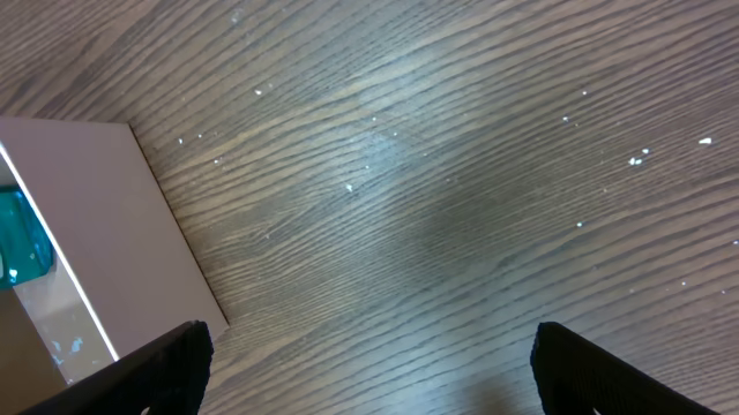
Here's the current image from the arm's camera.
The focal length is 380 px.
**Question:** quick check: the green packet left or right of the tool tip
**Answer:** left

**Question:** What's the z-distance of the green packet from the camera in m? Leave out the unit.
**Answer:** 0.306

